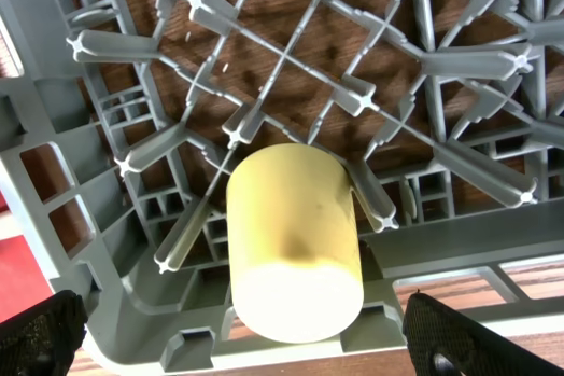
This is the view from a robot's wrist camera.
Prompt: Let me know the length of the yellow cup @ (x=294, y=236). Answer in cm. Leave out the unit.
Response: 9.5

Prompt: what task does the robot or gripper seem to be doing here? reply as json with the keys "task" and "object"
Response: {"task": "placing an object in a rack or picking it up from there", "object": "yellow cup"}

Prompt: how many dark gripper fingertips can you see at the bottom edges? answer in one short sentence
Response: there are two dark fingertips, one on each side.

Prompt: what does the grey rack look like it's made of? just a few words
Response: plastic, by the look of it

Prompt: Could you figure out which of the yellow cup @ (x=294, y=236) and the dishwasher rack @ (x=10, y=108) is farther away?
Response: dishwasher rack

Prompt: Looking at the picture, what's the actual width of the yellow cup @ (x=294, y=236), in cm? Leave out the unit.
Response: 6.0

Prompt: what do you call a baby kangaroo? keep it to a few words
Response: a joey

